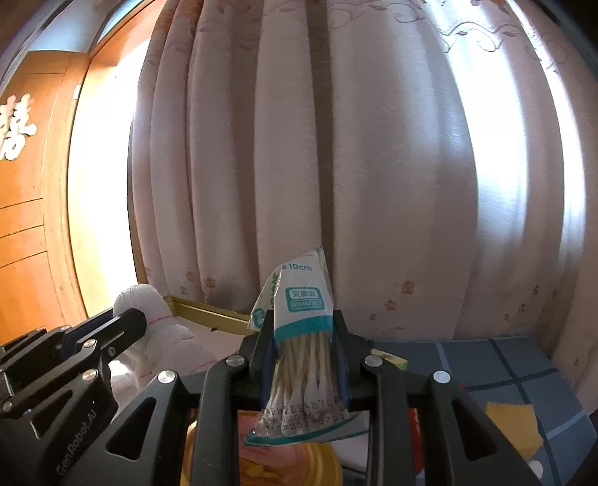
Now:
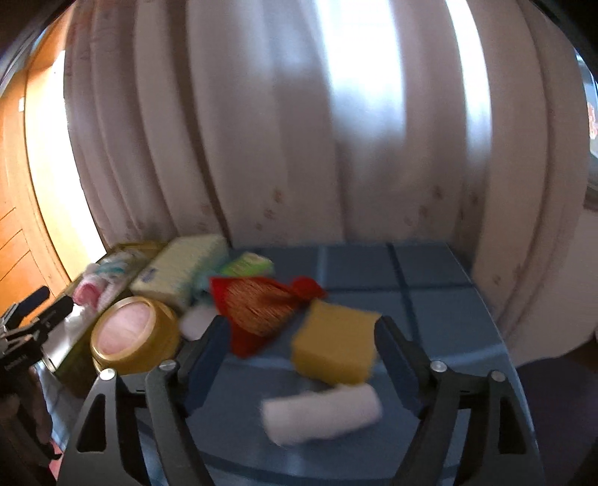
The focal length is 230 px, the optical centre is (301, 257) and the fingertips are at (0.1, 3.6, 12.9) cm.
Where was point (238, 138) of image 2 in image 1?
[383, 213]
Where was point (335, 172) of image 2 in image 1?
[471, 267]
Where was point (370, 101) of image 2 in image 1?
[503, 199]
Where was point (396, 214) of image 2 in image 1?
[500, 310]
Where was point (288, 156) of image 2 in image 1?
[432, 244]
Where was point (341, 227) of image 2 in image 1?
[455, 323]
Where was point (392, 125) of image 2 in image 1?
[515, 225]
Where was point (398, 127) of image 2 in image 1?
[519, 228]
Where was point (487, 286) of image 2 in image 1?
[567, 367]
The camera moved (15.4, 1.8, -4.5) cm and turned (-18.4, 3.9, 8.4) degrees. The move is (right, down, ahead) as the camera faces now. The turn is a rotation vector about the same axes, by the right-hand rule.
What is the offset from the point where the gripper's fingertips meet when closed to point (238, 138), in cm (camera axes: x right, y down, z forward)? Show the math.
In image 1: (383, 213)
Lens distortion: too large to triangulate
Estimated depth ≈ 27.9 cm
Right of the camera ≈ -8.7 cm
Down from the camera ≈ -16.4 cm
Offset = (right, down, depth) - fingertips = (-8.7, -16.4, 27.9) - (0.1, 3.6, 12.9) = (-8.8, -20.0, 15.0) cm
Would the fingertips close on that exact spot? no
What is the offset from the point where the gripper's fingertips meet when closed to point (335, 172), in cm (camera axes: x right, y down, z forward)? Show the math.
In image 1: (471, 267)
Lens distortion: too large to triangulate
Estimated depth ≈ 29.1 cm
Right of the camera ≈ 4.6 cm
Down from the camera ≈ -11.3 cm
Offset = (right, down, depth) - fingertips = (4.6, -11.3, 29.1) - (0.1, 3.6, 12.9) = (4.5, -14.9, 16.2) cm
Would the fingertips close on that exact spot? no
